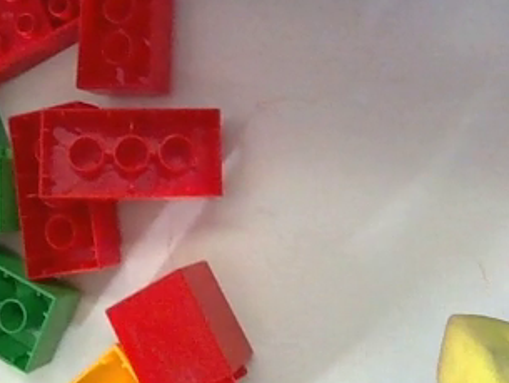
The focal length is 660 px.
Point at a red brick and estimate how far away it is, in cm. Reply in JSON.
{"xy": [181, 337], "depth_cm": 21.9}
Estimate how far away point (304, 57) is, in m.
0.249
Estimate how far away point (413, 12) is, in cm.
23.9
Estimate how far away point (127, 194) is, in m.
0.228
